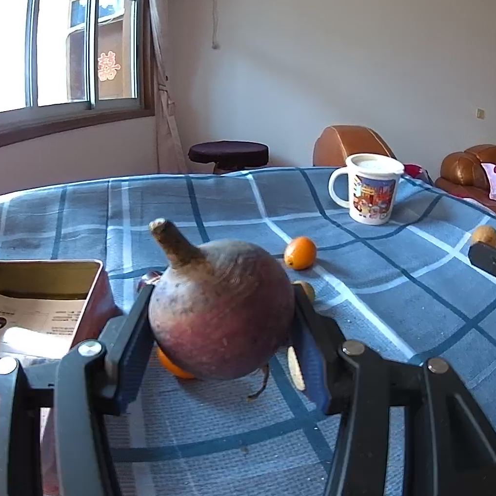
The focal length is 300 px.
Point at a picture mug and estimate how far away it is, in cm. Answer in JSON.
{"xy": [372, 174], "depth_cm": 40.3}
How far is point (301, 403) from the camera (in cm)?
16.6
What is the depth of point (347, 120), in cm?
228.5
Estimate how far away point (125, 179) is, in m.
0.468
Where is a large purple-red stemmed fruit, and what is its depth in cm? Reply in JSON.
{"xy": [220, 304], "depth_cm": 8.0}
